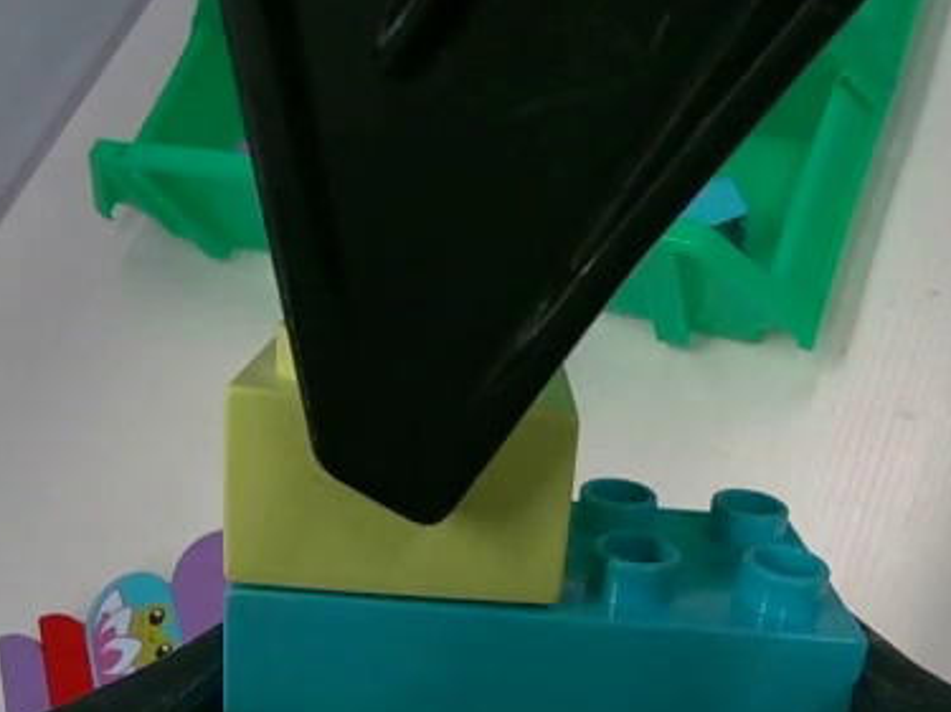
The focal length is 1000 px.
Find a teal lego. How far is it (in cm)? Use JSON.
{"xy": [698, 652], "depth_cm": 9.7}
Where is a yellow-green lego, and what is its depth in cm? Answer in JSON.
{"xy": [297, 530], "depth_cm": 8.9}
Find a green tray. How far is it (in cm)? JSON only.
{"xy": [845, 82], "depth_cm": 37.6}
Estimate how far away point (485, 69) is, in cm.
6.7
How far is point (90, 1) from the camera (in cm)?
57.7
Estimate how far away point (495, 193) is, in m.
0.07
